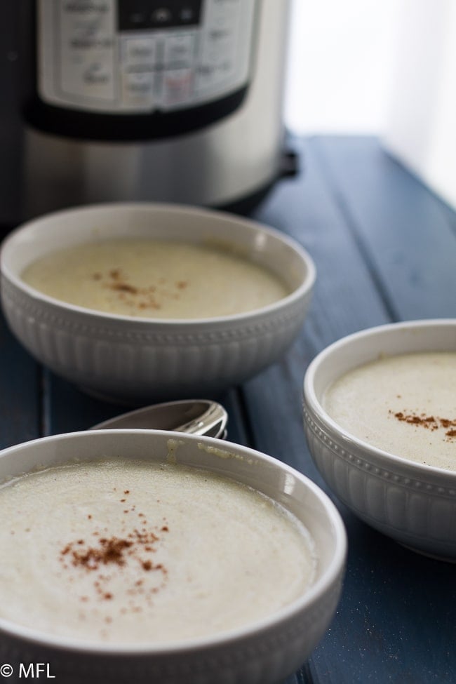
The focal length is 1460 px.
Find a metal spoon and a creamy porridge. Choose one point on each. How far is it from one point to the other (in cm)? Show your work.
Metal spoon: pixel (175, 417), depth ≈ 62.5 cm
Creamy porridge: pixel (154, 280), depth ≈ 70.6 cm
Difference in the image plane ≈ 6.4 cm
Depth difference = 70.6 - 62.5 = 8.1 cm
Total distance = sqrt(difference in the image plane^2 + depth difference^2) = sqrt(6.4^2 + 8.1^2) = 10.3 cm
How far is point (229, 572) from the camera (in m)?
0.500
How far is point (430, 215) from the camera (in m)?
0.920
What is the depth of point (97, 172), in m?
0.782
